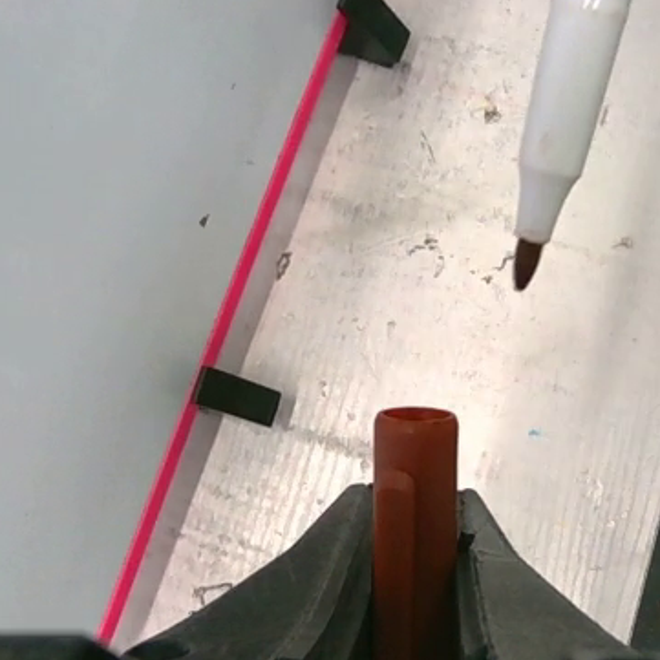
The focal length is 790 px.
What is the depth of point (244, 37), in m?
0.245
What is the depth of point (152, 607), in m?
0.281
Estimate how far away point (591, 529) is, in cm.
28.2
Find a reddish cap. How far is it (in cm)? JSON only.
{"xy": [415, 447], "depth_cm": 9.6}
